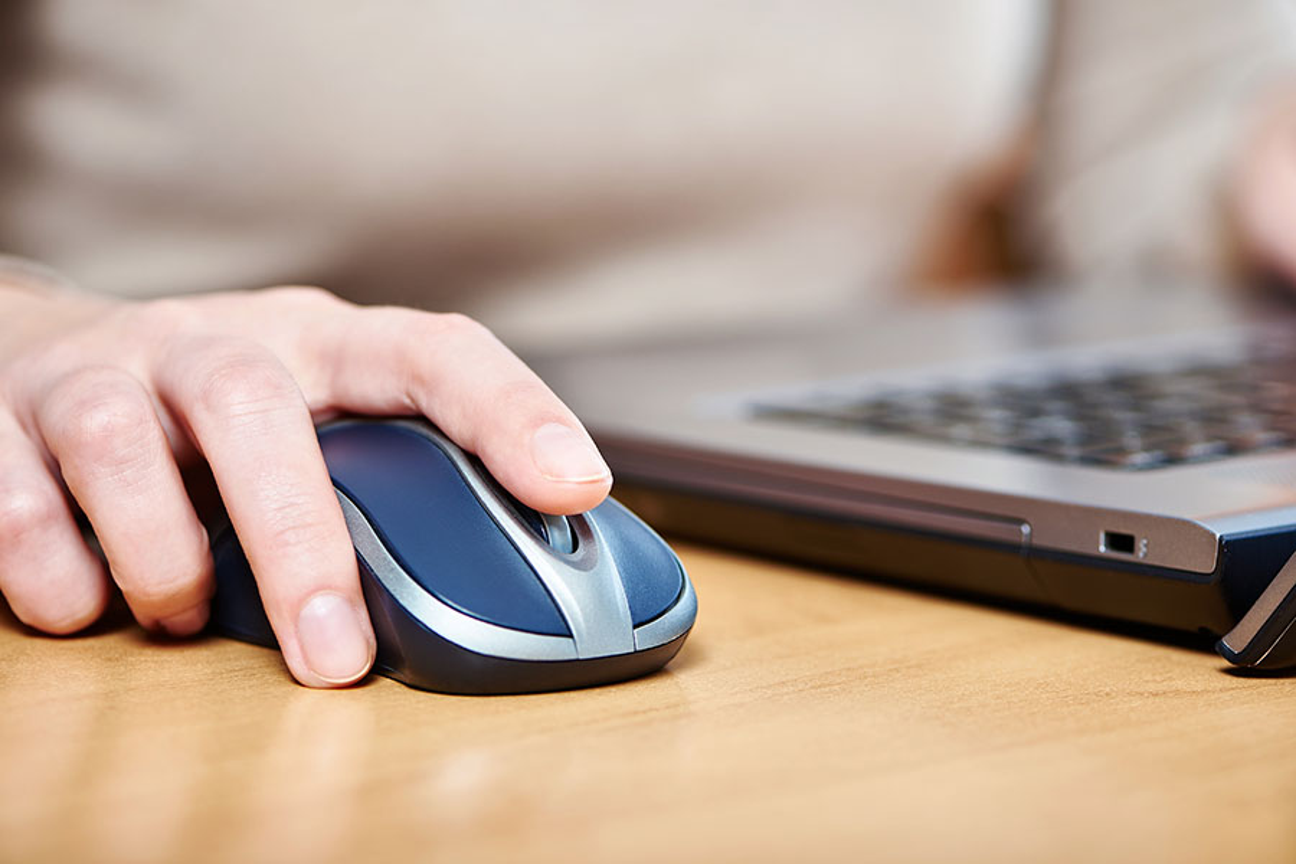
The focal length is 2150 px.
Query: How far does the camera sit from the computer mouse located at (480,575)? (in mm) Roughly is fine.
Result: The depth of the computer mouse located at (480,575) is 366mm.
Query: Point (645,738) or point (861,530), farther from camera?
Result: When point (645,738) and point (861,530) are compared by camera distance, the farther is point (861,530).
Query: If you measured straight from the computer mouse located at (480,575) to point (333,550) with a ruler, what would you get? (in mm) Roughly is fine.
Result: Measured in 3D, the distance from the computer mouse located at (480,575) to point (333,550) is 29mm.
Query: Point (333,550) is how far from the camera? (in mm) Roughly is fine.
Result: The estimated depth of point (333,550) from the camera is 376mm.
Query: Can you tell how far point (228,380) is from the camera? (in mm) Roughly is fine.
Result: From the viewpoint of this photo, point (228,380) is 390mm away.
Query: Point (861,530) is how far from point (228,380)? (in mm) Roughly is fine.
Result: Point (228,380) and point (861,530) sit about 135mm from each other.
